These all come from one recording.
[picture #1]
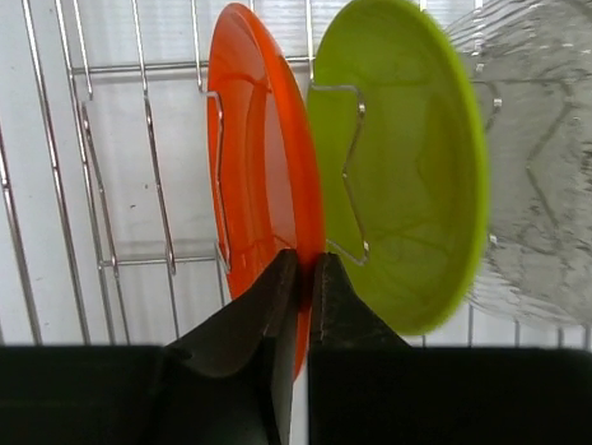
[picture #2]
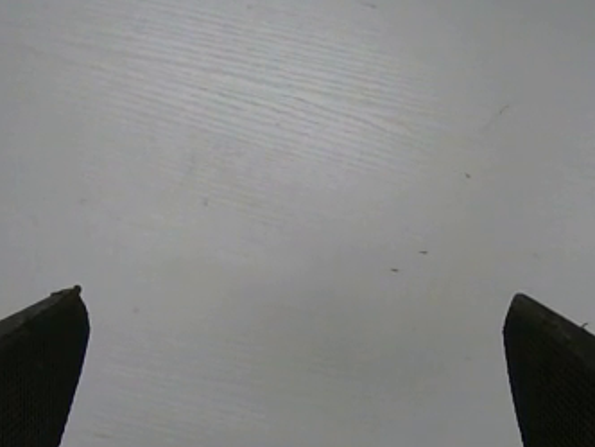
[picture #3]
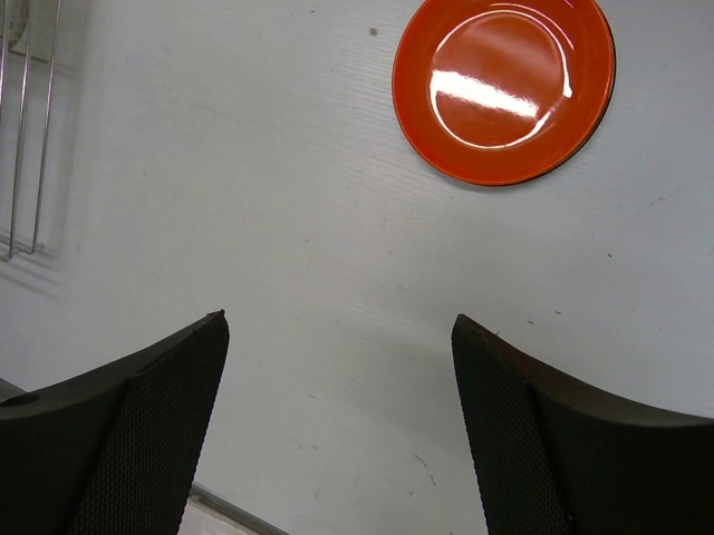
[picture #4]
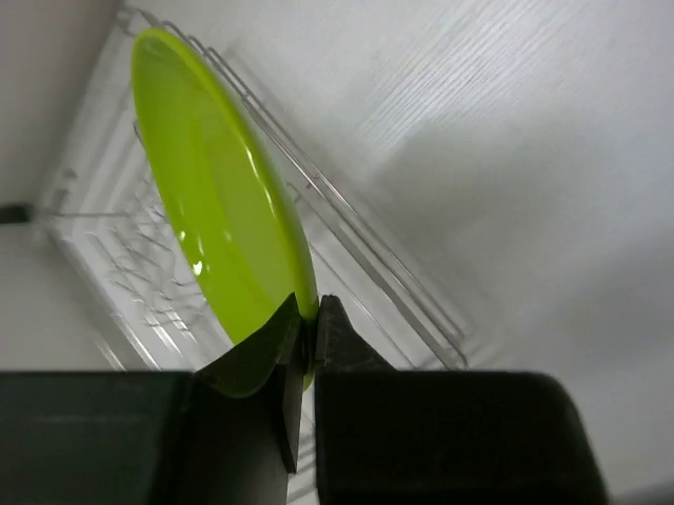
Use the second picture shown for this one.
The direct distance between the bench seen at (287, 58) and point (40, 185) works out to 7 inches.
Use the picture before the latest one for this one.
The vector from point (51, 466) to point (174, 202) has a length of 16 inches.
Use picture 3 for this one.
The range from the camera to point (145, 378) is 4 inches.
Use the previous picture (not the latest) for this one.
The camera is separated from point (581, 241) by 13 inches.
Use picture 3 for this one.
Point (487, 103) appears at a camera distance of 13 inches.
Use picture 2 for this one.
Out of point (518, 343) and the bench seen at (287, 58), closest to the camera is point (518, 343).
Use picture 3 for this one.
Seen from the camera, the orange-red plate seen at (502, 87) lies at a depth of 13 inches.
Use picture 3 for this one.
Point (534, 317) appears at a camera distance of 14 inches.
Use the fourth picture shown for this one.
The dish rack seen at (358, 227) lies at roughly 16 inches from the camera.
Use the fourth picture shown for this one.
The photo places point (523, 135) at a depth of 12 inches.
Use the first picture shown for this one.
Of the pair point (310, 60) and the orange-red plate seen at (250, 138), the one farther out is point (310, 60).
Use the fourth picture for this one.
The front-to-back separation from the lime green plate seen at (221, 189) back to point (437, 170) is 6 inches.
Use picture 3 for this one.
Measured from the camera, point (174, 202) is 17 inches away.
